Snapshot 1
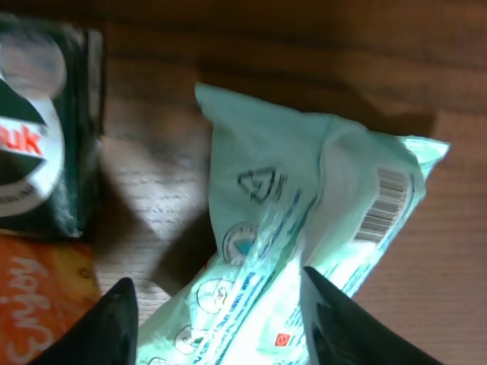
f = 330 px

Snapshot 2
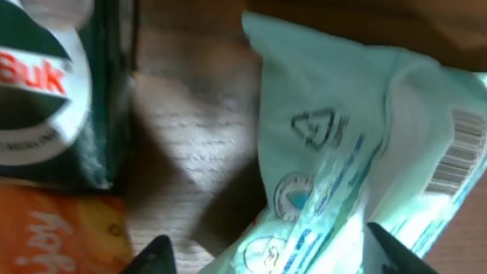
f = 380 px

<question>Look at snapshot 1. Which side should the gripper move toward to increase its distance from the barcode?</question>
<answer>left</answer>
